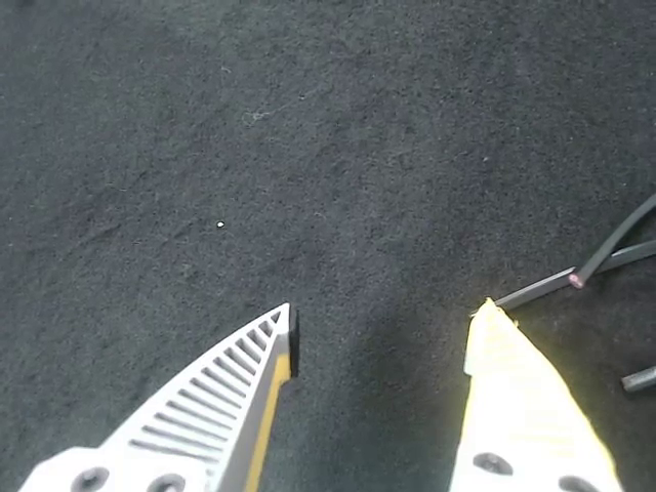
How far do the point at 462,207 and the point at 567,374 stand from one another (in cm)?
6.5

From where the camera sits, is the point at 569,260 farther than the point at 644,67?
No

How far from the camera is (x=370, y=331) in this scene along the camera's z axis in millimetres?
162

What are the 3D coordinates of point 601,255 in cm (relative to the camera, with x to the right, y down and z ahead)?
(9.6, 0.5, 15.9)

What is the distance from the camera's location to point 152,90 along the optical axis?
0.688 feet

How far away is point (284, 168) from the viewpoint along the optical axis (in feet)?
0.617

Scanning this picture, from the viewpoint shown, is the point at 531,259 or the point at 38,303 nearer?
the point at 531,259

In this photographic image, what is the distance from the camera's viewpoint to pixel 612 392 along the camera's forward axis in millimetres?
146

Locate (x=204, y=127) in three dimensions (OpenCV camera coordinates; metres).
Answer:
(-0.048, -0.048, 0.200)

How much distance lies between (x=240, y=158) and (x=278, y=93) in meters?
0.034

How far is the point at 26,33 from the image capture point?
232 mm

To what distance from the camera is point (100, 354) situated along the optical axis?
17.3cm

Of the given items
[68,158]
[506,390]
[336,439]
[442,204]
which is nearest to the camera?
[506,390]

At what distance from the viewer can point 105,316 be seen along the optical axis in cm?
17.8

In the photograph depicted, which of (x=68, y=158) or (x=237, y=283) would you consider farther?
(x=68, y=158)

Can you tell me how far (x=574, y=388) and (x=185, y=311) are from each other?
0.135 m

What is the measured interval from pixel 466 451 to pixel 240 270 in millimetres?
116

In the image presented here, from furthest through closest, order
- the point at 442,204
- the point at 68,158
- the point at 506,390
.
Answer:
1. the point at 68,158
2. the point at 442,204
3. the point at 506,390

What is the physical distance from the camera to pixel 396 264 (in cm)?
16.8

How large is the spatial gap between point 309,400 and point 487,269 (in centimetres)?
7.7

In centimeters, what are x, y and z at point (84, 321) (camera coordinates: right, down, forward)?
(-8.8, 3.1, 17.8)

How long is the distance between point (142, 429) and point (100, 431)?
0.313ft

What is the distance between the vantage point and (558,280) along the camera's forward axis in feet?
0.521
